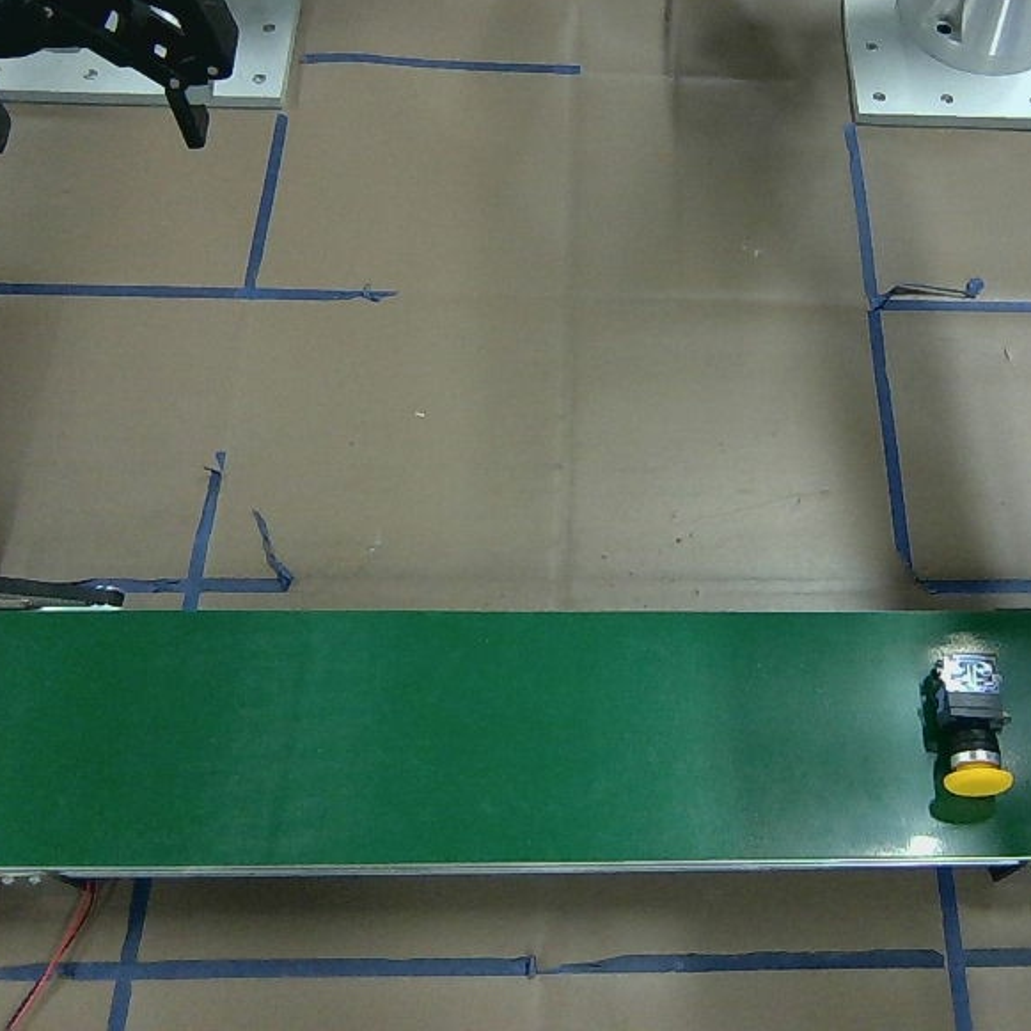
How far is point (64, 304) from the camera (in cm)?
94.9
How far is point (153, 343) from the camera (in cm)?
93.8
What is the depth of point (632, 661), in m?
0.762
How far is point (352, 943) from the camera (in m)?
0.738
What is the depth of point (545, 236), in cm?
99.8
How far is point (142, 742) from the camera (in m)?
0.720
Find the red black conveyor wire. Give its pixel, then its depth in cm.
(87, 884), 72.1 cm
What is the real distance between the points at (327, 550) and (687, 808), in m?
0.314
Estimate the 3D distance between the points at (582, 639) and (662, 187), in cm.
42.6
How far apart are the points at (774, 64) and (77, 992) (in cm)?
86.7
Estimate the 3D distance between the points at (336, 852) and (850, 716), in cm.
30.9
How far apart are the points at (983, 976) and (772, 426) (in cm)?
39.1
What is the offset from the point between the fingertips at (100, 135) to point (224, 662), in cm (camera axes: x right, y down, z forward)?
-0.1, 28.2, 16.6
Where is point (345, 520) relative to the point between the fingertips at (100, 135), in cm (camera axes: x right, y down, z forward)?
4.0, 20.8, 29.2
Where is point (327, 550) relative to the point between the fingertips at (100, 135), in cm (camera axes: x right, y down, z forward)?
3.0, 22.8, 28.0
